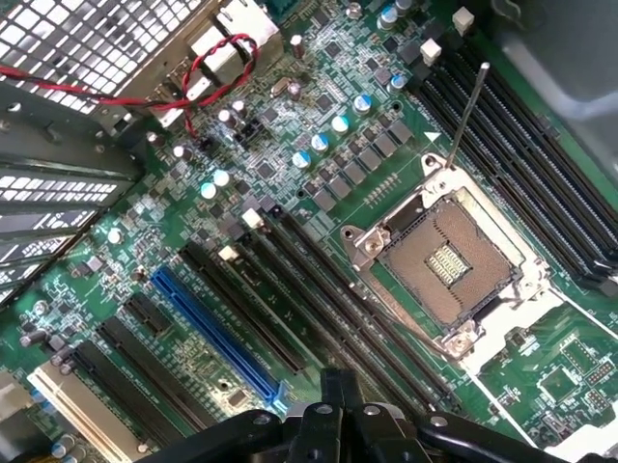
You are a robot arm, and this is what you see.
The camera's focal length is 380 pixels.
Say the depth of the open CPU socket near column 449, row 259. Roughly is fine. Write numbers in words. twenty centimetres
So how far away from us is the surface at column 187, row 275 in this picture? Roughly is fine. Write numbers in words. twenty-one centimetres
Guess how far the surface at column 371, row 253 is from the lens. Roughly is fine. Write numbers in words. twenty centimetres
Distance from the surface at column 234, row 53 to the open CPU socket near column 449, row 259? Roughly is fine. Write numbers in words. fifteen centimetres
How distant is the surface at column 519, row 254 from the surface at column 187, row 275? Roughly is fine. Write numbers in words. eighteen centimetres
